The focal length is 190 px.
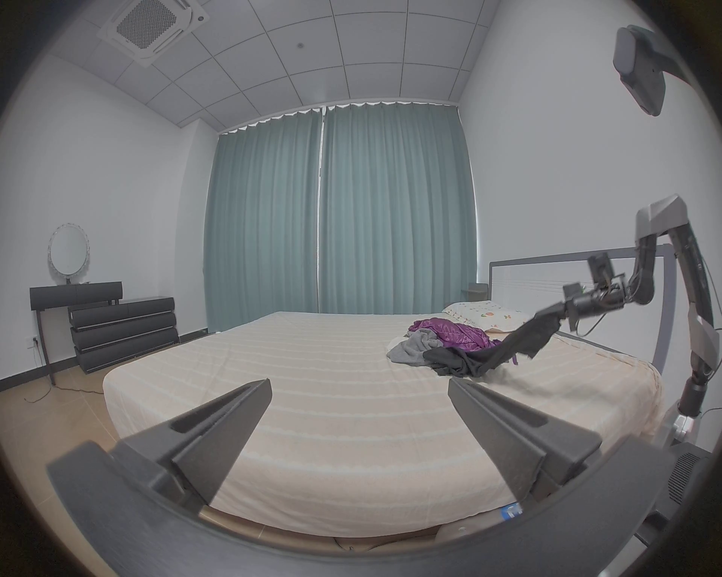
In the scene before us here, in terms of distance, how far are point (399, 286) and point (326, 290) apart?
2.479ft

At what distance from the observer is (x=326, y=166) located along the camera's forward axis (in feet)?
6.347

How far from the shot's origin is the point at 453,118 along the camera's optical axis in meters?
1.753

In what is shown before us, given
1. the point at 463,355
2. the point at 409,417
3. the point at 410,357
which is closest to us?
the point at 409,417

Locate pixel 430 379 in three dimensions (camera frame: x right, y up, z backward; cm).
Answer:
(22.2, -29.0, -56.7)

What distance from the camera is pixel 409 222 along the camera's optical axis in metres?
1.901

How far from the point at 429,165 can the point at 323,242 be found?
4.714ft

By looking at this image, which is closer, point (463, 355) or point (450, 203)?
point (463, 355)

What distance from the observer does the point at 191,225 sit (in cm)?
191.2

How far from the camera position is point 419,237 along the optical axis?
6.250 feet

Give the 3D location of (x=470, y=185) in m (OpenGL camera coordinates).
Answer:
(1.205, 1.130, -1.804)

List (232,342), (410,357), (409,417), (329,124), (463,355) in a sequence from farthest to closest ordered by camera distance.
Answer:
(329,124), (232,342), (410,357), (463,355), (409,417)

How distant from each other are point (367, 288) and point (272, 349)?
1298 mm

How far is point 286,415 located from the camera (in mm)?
399

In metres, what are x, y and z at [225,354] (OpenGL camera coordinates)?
(-0.580, -0.281, -0.708)

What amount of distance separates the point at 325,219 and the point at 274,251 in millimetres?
667

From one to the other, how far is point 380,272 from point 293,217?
3.698 ft

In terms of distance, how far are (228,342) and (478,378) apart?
1.095 metres

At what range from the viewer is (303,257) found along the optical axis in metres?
2.022

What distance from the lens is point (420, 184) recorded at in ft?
6.111

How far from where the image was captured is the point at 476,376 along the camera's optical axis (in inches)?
20.90

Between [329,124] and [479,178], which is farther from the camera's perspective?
[329,124]

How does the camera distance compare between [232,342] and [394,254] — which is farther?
[394,254]
